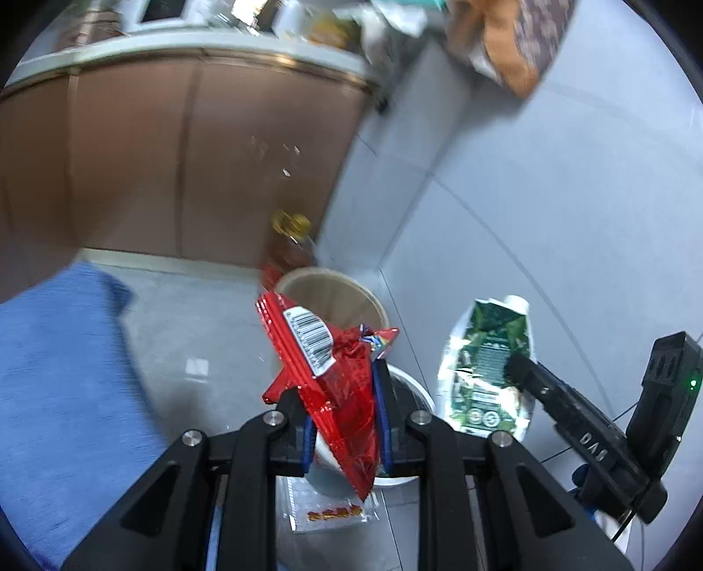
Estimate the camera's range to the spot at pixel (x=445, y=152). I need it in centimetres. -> 51.2
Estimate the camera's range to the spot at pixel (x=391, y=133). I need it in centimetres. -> 47.9
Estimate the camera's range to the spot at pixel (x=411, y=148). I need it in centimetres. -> 50.8
